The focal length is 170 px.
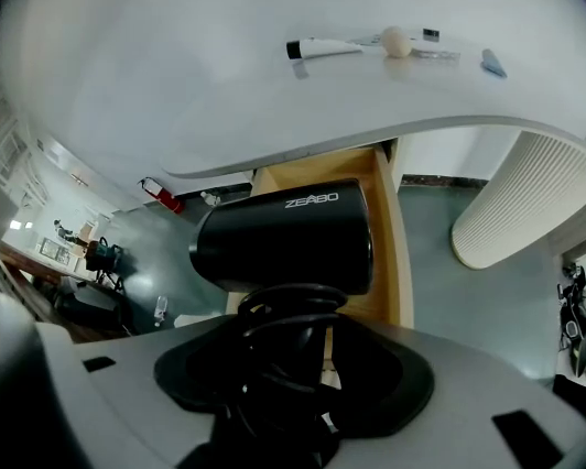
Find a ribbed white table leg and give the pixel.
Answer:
(523, 202)

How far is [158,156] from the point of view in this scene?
3.081 ft

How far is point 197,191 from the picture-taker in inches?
49.40

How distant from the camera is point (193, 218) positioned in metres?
1.247

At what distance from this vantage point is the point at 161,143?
2.706 ft

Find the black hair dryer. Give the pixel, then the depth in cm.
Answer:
(286,239), 8.0 cm

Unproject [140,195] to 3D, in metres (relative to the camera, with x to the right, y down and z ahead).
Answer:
(-1.729, -0.441, 1.465)

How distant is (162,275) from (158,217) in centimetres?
72.4

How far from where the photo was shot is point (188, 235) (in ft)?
3.876

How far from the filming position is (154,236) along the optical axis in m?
1.320

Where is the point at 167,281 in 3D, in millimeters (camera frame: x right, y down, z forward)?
(-926, 349, 1040)

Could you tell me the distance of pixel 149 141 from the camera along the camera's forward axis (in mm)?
805

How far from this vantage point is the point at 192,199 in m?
1.346

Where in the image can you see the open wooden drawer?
(393, 243)
